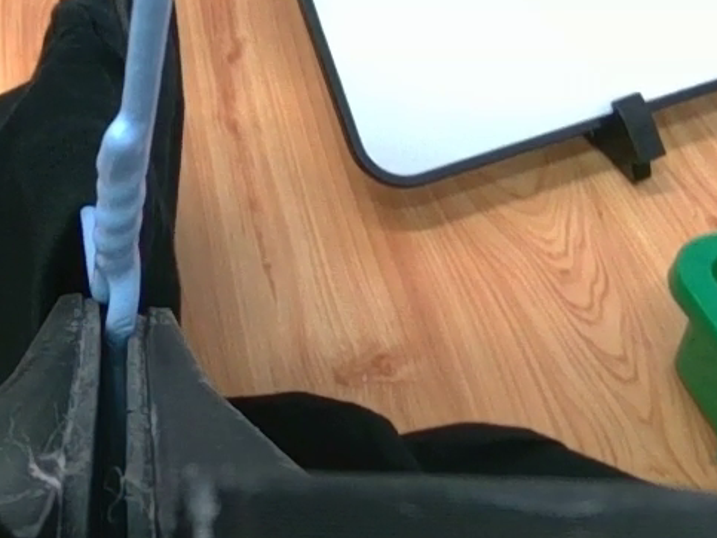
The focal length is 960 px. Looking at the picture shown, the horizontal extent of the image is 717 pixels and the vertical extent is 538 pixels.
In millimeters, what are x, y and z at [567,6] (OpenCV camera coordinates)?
(93, -122, 474)

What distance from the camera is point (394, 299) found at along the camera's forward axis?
43.9cm

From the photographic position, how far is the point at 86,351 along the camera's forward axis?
11.7 centimetres

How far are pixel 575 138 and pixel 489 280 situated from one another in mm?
100

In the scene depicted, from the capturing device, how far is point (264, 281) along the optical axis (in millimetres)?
440

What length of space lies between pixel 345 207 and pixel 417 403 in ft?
0.353

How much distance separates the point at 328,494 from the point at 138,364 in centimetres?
8.2

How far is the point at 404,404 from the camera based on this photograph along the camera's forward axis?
40.7 centimetres

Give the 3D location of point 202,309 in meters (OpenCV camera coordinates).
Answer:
(-0.071, 0.018, 0.429)

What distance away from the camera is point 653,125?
0.469 meters

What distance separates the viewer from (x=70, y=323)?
0.131m

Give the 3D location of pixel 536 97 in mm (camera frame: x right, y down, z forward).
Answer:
(78, -79, 465)

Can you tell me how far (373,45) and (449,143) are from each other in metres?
0.056

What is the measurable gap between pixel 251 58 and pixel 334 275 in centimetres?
15.6

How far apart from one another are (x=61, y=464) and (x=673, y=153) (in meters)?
0.456

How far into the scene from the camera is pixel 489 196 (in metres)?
0.477

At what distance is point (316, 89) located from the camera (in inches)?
20.42

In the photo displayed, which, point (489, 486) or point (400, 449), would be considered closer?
point (489, 486)

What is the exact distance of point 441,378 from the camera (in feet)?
1.365
